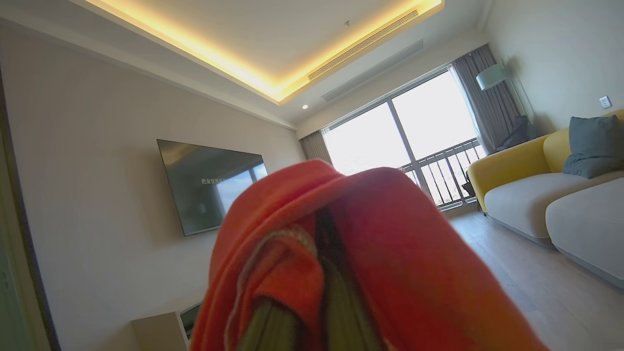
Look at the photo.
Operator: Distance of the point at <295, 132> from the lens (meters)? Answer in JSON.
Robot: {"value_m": 3.94}
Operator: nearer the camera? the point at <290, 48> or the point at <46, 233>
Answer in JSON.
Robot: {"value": "point at <46, 233>"}
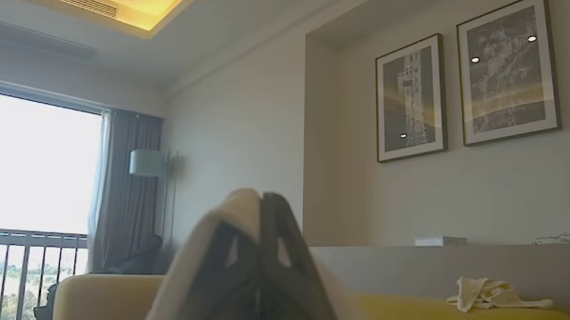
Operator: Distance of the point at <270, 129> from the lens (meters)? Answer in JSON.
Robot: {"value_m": 2.69}
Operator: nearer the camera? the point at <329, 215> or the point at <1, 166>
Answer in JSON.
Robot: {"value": "point at <329, 215>"}
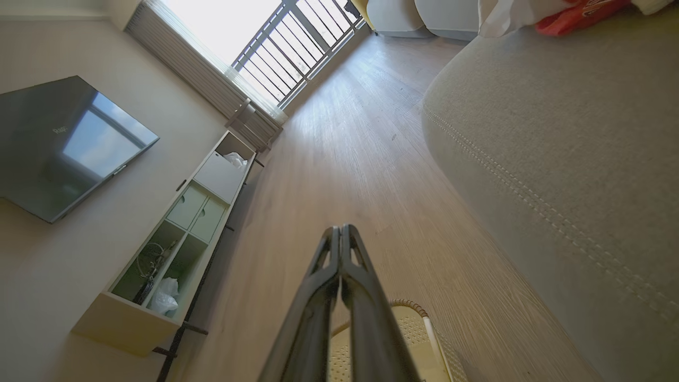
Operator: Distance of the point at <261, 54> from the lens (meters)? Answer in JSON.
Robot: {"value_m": 3.21}
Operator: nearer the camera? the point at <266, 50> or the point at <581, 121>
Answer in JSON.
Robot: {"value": "point at <581, 121>"}
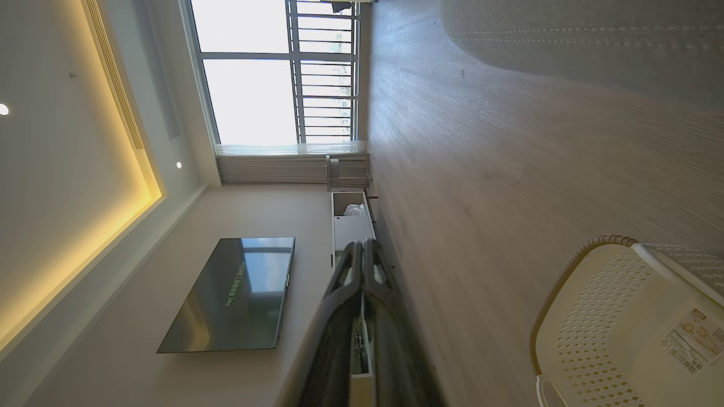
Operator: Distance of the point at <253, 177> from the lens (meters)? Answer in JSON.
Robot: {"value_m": 3.57}
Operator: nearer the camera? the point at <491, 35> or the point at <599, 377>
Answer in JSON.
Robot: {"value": "point at <491, 35>"}
